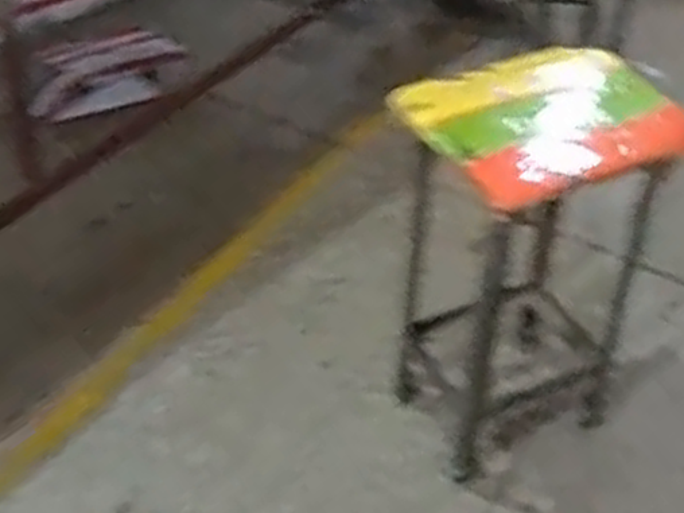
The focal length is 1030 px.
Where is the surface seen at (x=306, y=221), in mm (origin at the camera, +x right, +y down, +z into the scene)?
(-60, -62, 1792)

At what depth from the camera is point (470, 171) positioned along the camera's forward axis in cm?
111.7

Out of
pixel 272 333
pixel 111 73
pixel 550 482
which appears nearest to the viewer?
pixel 550 482

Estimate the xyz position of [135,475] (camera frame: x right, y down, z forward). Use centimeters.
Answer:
(-27.4, 29.1, 143.7)

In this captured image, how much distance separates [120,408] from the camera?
151.0 centimetres

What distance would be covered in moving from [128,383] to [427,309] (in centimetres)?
44.9

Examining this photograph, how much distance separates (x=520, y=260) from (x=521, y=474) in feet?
1.005

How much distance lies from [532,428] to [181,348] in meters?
0.541

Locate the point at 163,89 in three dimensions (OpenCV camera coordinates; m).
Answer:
(-0.351, -0.332, 2.050)

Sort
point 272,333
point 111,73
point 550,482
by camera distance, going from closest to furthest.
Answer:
1. point 550,482
2. point 272,333
3. point 111,73

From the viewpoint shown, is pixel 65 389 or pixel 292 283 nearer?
pixel 65 389

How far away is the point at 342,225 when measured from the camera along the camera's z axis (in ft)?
5.823

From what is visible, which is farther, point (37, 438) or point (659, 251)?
point (659, 251)

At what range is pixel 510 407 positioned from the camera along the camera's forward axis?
4.770 ft

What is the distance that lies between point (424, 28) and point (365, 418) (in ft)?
3.382

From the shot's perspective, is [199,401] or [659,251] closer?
[199,401]

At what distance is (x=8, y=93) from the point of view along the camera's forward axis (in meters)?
1.858

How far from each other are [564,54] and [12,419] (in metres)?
0.928

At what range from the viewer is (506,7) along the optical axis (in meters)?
2.206

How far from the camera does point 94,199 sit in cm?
176.4

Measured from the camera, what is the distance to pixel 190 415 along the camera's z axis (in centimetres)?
151.8

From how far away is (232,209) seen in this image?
180.8cm

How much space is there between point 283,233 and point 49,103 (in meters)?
0.519
